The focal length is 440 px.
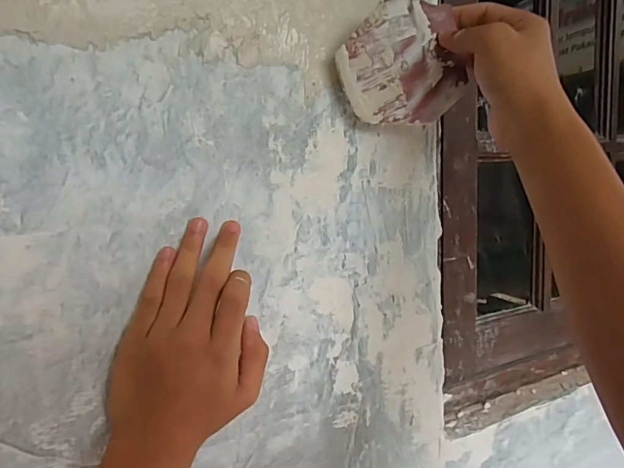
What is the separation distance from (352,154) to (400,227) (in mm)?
86

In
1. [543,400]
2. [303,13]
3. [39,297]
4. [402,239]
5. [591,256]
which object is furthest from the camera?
[543,400]

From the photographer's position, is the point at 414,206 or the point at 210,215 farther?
the point at 414,206

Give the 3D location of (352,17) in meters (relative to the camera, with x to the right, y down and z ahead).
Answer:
(0.035, -0.184, 0.361)

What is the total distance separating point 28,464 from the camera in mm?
304

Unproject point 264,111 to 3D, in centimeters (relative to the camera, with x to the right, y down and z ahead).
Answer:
(-3.7, -9.6, 33.8)

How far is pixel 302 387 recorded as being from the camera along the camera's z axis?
0.384 metres

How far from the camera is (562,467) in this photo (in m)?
0.552

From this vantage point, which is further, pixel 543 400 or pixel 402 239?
pixel 543 400

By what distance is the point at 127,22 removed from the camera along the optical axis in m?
0.290

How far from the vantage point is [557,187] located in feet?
0.901

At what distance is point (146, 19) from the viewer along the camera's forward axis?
294 millimetres

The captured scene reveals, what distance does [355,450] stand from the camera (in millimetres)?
414

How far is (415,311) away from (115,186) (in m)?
0.287

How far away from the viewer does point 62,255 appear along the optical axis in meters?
0.295

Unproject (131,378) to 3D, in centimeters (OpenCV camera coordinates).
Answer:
(-11.8, 9.5, 29.9)

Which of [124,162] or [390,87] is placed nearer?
[124,162]

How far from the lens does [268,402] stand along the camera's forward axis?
1.218 ft

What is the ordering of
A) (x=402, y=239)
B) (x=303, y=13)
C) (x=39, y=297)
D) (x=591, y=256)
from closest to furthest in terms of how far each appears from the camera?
(x=591, y=256) < (x=39, y=297) < (x=303, y=13) < (x=402, y=239)

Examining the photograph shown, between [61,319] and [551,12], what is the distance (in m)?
0.596

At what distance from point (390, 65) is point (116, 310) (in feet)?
0.907

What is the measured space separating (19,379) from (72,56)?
0.685 feet

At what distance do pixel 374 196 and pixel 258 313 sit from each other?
144mm
